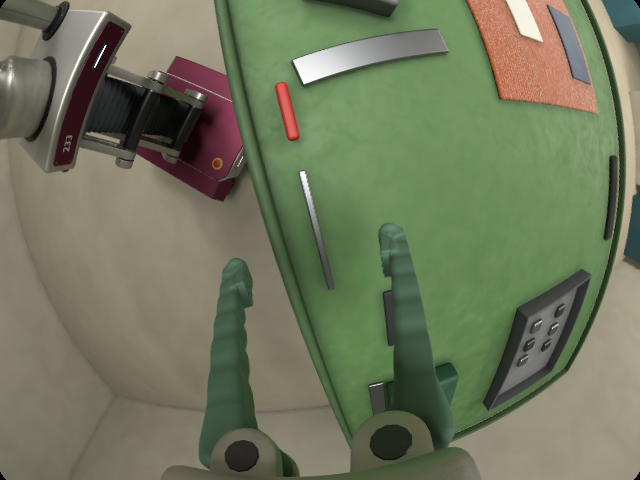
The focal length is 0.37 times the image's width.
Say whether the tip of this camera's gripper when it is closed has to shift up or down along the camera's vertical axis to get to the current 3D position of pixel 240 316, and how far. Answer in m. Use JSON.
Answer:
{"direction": "down", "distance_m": 0.029}

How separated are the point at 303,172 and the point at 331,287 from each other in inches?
7.51

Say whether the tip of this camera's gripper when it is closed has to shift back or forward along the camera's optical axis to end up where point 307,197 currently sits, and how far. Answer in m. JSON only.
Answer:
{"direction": "forward", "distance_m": 0.169}

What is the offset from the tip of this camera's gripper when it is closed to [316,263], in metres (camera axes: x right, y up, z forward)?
(-0.001, -0.027, 0.212)

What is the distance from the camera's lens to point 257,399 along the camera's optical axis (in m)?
1.749

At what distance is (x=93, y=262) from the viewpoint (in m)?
1.281

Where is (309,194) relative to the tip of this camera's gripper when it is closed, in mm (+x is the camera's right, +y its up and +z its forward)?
(-10, 77, 168)

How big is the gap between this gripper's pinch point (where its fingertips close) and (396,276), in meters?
0.078

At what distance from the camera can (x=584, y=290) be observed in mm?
415

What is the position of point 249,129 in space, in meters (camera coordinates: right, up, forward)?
(-0.094, 0.147, 0.285)

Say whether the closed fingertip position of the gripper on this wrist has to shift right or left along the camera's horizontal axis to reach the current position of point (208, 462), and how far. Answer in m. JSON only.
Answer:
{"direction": "left", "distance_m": 0.024}

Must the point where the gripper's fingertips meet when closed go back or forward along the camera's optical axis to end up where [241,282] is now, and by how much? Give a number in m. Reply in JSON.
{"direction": "back", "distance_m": 0.038}

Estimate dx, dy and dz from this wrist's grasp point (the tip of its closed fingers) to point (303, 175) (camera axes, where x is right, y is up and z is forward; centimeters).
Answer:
(-1.9, 10.3, 15.9)

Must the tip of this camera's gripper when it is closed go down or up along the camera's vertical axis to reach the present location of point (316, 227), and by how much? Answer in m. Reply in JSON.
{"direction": "up", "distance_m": 0.030}

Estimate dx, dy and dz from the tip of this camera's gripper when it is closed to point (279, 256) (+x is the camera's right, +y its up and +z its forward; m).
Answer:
(-0.054, -0.013, 0.169)

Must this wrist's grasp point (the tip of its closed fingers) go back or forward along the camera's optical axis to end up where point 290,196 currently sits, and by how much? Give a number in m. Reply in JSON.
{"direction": "forward", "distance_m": 0.176}

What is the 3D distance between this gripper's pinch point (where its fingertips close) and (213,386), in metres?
0.120

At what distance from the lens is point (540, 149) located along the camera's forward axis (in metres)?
0.323
